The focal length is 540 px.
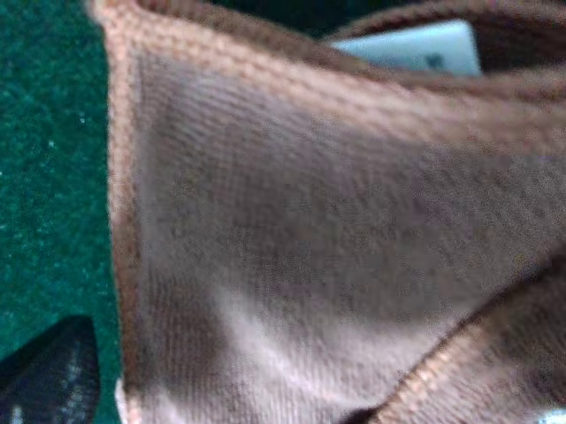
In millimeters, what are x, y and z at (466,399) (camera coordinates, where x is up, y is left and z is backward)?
(-32, -31, -93)

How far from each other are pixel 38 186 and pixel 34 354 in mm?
63

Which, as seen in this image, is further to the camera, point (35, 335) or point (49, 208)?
point (35, 335)

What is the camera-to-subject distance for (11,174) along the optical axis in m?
0.14

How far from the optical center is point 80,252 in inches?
5.97

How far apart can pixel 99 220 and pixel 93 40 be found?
48 mm

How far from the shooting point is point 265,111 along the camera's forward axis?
7.9 cm

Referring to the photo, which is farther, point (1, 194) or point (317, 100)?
point (1, 194)

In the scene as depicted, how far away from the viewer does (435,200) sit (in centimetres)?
7.6

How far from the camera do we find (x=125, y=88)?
0.309 ft

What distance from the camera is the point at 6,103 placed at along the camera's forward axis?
0.13 meters

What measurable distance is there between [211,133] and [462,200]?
0.04 metres

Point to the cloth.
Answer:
[301, 230]

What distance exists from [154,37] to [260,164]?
0.03 m

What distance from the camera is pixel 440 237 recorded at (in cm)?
7.9

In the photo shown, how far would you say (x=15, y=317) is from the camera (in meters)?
0.17

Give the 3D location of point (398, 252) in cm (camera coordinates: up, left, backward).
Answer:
(-0.6, -1.7, -8.1)

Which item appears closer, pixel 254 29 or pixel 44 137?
pixel 254 29
